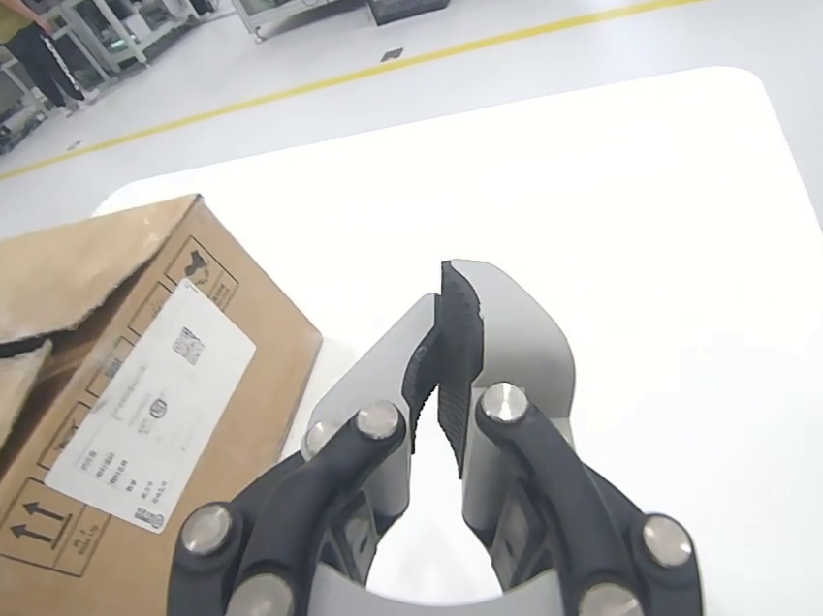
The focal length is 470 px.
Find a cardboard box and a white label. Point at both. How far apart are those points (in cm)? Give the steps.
Cardboard box: at (44, 337), depth ≈ 24.5 cm
White label: at (135, 451), depth ≈ 24.6 cm
Offset in the image plane ≈ 8.0 cm
Depth offset = 24.6 - 24.5 = 0.1 cm
Distance = sqrt(offset in the image plane^2 + depth offset^2) = sqrt(8.0^2 + 0.1^2) = 8.0 cm
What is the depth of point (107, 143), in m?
3.099
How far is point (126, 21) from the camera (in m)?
3.998
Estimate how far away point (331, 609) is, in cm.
5.8
